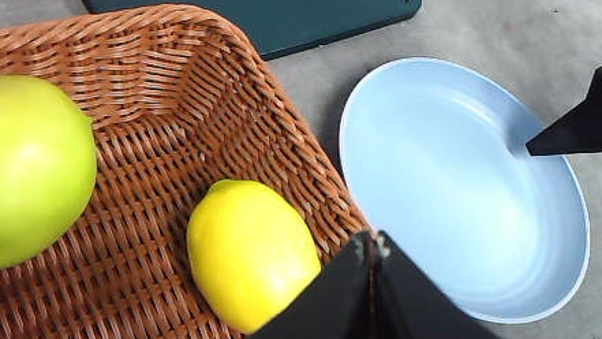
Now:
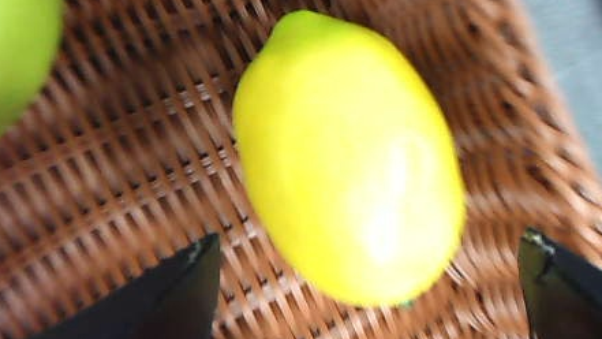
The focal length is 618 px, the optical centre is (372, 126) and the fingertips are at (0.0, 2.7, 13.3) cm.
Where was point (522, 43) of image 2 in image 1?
[339, 185]
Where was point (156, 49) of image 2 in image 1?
[128, 221]
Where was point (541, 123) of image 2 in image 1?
[357, 222]
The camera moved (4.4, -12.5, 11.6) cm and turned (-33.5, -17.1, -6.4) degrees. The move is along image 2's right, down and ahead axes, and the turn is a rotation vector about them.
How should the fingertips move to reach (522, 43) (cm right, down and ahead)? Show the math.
Same point in image 1: (339, 185)
Lens distortion: small
Corrected for the turn = (339, 185) rotated by (33.5, 17.1, 6.4) degrees = (556, -203)
Disparity in y = -203 - 43 = -246 px
Pixels from centre = -203 - 126 = -329 px
Depth = (focal length * move down - pixels from centre * move ahead) / disparity = (618 * (-12.5) - (-329) * 11.6) / (-246) = (-7725 - (-3816.4)) / (-246) = -3908.6 / (-246) = 15.9 cm
Right of the camera = (x - centre x) * depth / focal length = (522 - 372) * 15.9 / 618 = 3.9 cm
Down from the camera = (y - centre y) * depth / focal length = (43 - 126) * 15.9 / 618 = -2.1 cm
Offset = (right, down, depth) - fingertips = (3.9, -2.1, 15.9) - (0.0, 2.7, 13.3) = (3.9, -4.8, 2.6) cm
Between the fingers? no
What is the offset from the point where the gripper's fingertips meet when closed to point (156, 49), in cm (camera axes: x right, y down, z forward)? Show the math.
Same point in image 1: (128, 221)
Lens distortion: small
Corrected for the turn = (128, 221) rotated by (33.5, 17.1, 6.4) degrees = (328, -174)
Disparity in y = -174 - 49 = -223 px
Pixels from centre = -174 - 126 = -300 px
Depth = (focal length * move down - pixels from centre * move ahead) / disparity = (618 * (-12.5) - (-300) * 11.6) / (-223) = (-7725 - (-3480)) / (-223) = -4245 / (-223) = 19.0 cm
Right of the camera = (x - centre x) * depth / focal length = (156 - 372) * 19.0 / 618 = -6.6 cm
Down from the camera = (y - centre y) * depth / focal length = (49 - 126) * 19.0 / 618 = -2.4 cm
Offset = (right, down, depth) - fingertips = (-6.6, -2.4, 19.0) - (0.0, 2.7, 13.3) = (-6.6, -5.1, 5.7) cm
Between the fingers? no
